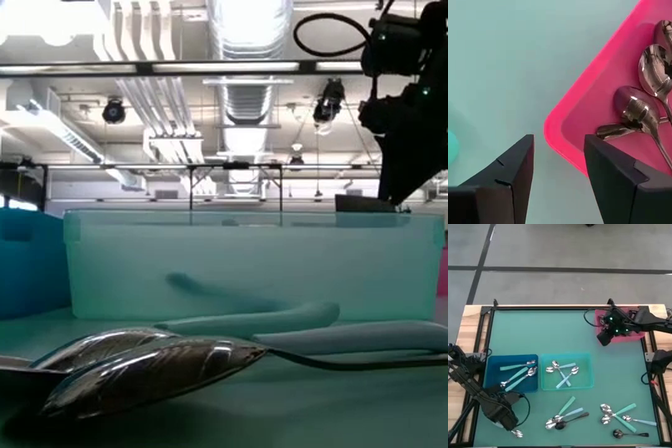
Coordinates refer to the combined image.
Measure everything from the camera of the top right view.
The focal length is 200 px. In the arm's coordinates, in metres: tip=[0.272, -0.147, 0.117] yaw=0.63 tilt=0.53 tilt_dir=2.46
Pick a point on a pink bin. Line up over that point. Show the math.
Pink bin: at (596, 87)
Spot straight below the gripper: (570, 144)
Gap right in the image ≈ 0.030 m
Gap up in the image ≈ 0.063 m
Image right, in the arm's axes = (cos(yaw), sin(yaw)) = (cos(0.63), sin(0.63)) = (0.808, 0.589)
Image up, in the arm's axes = (-sin(yaw), cos(yaw)) = (-0.589, 0.808)
Move = gap right × image right + gap up × image up = 0.030 × (0.808, 0.589) + 0.063 × (-0.589, 0.808) = (-0.013, 0.069) m
New position = tip + move = (0.272, -0.147) + (-0.013, 0.069) = (0.259, -0.078) m
Length of the move = √((-0.013)² + 0.069²) = 0.070 m
Already lined up (within 0.02 m)? 0.070 ≥ 0.02, so no
